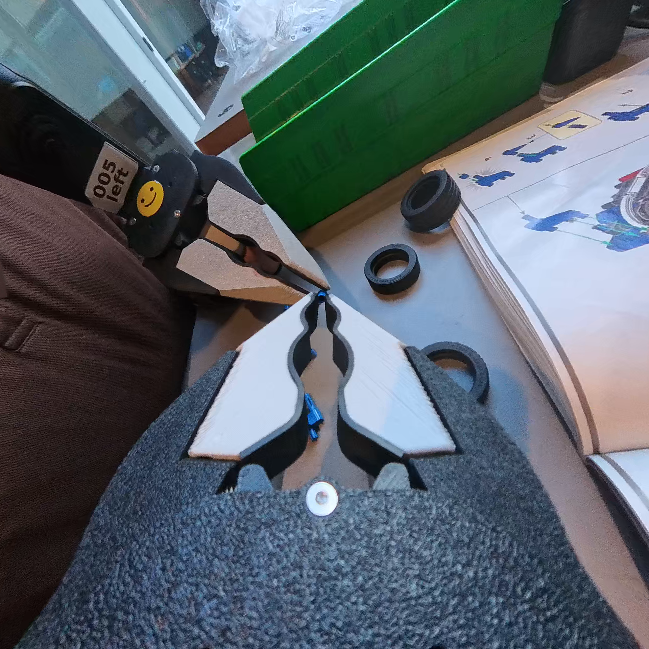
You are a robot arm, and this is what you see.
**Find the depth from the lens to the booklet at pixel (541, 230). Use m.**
0.159

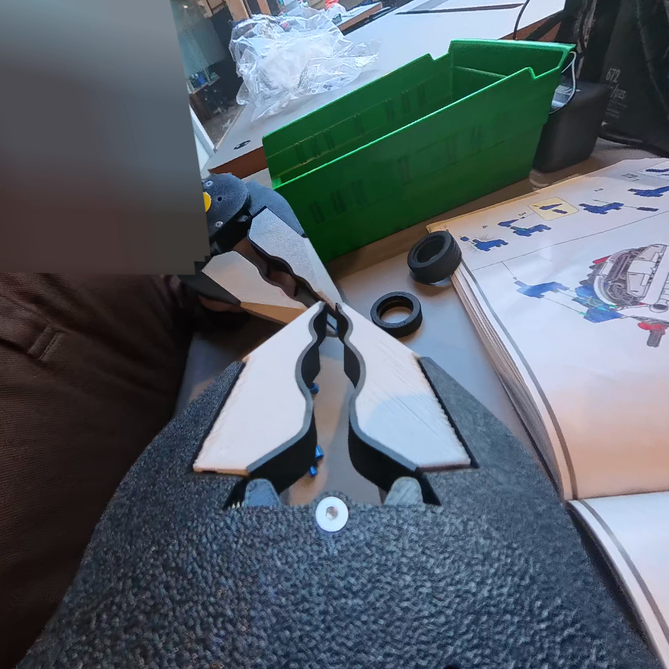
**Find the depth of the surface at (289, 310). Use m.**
0.170

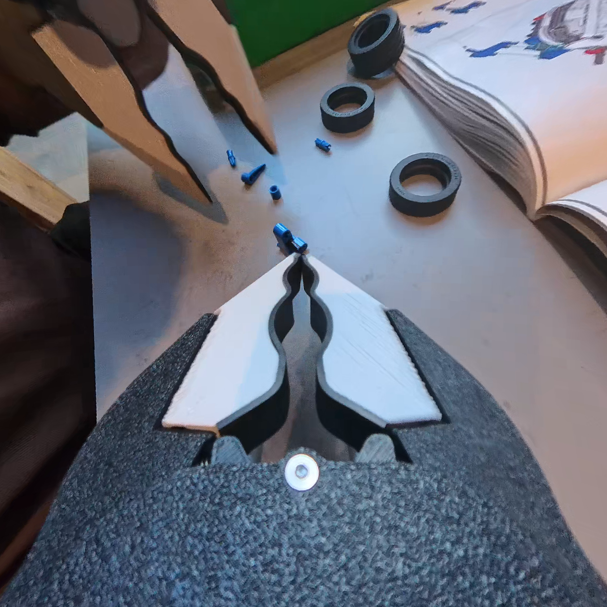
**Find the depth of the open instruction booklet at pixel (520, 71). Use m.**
0.169

